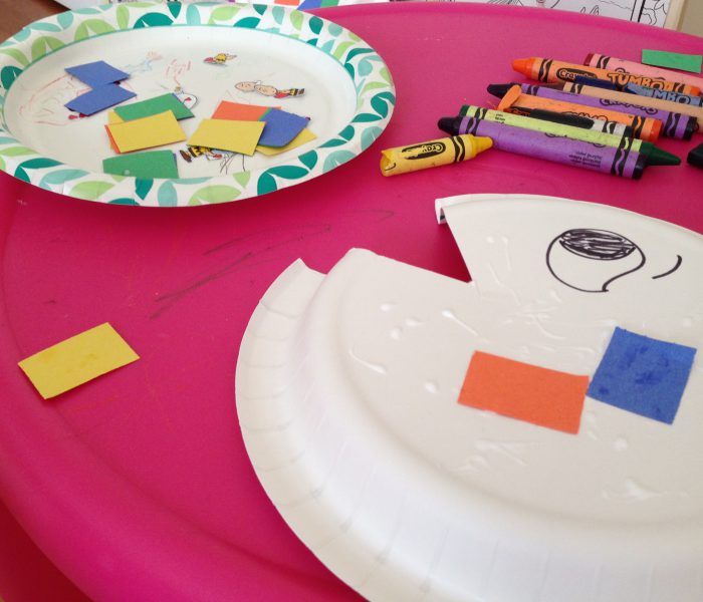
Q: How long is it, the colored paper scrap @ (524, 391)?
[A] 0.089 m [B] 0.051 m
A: B
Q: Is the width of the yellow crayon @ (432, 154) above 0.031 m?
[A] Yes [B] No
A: B
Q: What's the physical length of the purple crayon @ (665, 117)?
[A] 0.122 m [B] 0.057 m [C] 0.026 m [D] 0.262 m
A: A
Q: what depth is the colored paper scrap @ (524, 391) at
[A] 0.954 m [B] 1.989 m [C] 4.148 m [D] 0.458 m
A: D
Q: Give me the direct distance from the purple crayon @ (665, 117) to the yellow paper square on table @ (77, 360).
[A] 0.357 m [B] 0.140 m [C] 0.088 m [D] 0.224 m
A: A
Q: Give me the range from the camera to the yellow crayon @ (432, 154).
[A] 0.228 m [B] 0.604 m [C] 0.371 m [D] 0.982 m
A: B
